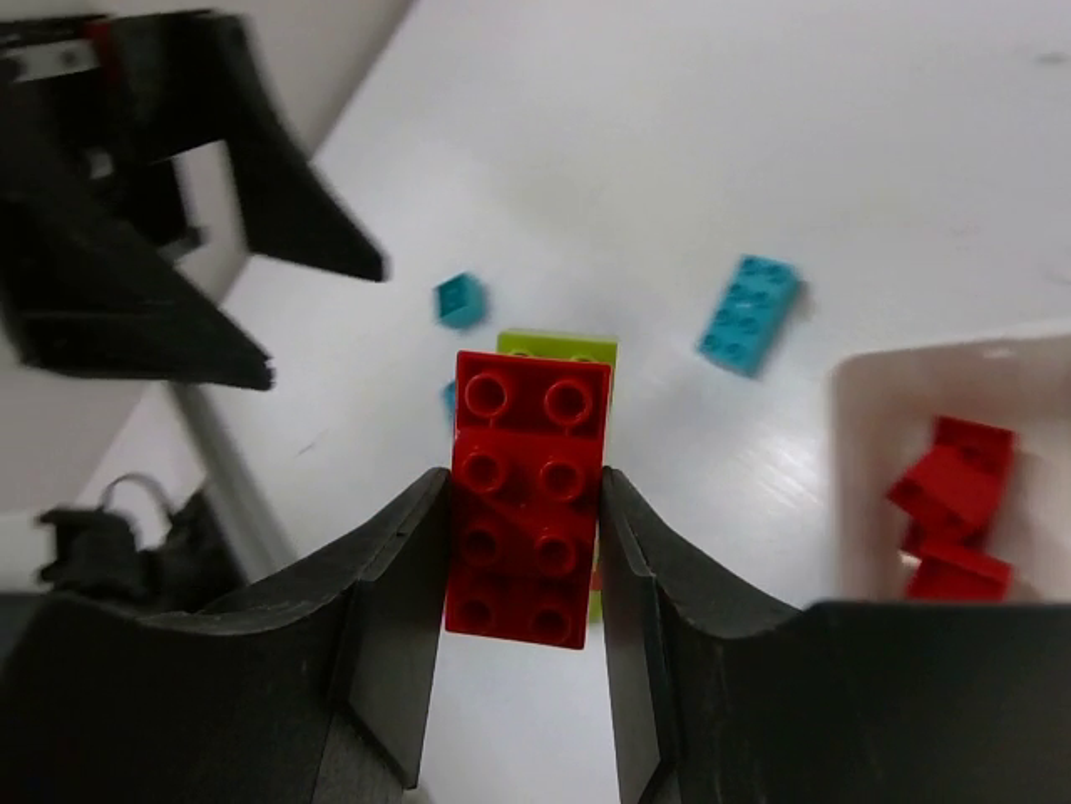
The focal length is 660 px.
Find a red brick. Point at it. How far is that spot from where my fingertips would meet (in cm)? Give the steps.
Where the fingertips would meet: pixel (524, 481), depth ≈ 14.9 cm
Red brick: pixel (522, 488), depth ≈ 13.8 cm
Ahead = object depth − fingertip depth = 13.8 − 14.9 = -1.1 cm
Right of the fingertips ≈ 0.0 cm
Down from the fingertips ≈ 0.0 cm
Total distance = √(ahead² + right² + down²) = √((-1.1)² + 0.0² + 0.0²) = 1.1 cm
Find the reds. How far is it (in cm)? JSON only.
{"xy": [946, 488], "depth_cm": 25.9}
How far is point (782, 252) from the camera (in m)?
0.384
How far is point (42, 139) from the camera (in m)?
0.193
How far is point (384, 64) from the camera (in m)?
0.684
